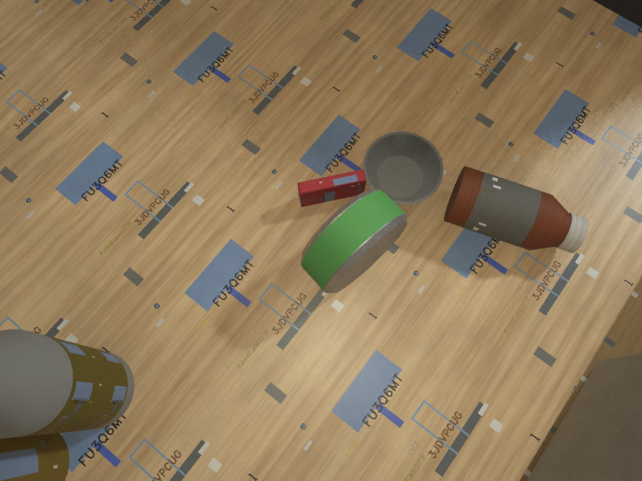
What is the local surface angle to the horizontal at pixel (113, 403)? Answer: 90 degrees.
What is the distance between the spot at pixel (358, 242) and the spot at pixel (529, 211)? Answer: 145 millimeters.
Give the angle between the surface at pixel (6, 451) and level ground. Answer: 90 degrees.
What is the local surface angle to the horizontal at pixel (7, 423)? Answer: 65 degrees.
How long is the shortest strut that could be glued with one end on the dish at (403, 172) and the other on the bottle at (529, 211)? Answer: 13 millimeters.
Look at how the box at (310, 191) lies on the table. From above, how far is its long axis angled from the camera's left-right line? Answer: 13 degrees.
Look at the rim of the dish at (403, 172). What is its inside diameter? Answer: 63 millimeters.
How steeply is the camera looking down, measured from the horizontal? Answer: 72 degrees.
